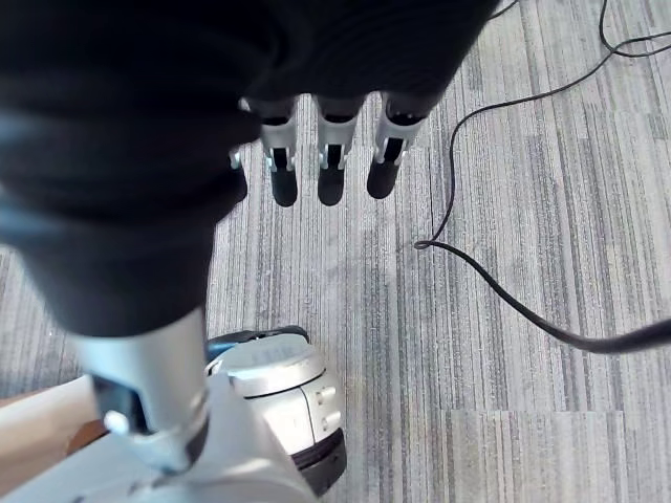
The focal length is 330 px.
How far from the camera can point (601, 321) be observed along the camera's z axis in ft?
1.697

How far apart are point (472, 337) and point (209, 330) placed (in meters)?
0.406

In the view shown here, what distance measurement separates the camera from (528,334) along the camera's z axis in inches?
20.15

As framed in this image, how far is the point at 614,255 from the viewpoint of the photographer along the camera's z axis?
53.7 cm

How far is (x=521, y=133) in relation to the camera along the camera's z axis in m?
0.573

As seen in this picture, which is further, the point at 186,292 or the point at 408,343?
the point at 408,343

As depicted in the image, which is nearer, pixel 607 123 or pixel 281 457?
pixel 281 457

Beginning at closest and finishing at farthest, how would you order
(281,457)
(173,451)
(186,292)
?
(186,292) → (173,451) → (281,457)

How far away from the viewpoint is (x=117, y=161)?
5.4 centimetres

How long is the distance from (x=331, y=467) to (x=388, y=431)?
9.93 inches

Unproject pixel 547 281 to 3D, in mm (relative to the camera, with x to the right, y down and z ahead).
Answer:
(351, 18, 527)

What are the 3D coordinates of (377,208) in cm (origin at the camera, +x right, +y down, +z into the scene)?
(8.3, -10.4, 54.8)

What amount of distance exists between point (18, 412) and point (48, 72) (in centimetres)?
38.9

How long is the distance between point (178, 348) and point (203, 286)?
1.7 cm

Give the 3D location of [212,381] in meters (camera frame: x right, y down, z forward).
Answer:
(-0.081, 0.078, 0.230)

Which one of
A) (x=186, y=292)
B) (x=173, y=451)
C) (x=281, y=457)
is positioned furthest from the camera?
(x=281, y=457)

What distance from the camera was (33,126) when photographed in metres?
0.048

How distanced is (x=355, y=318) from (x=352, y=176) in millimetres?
240

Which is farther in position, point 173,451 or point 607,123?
point 607,123

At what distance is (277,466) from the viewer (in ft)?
0.460

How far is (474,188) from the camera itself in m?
0.554

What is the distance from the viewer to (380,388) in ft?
1.622

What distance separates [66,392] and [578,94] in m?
0.872
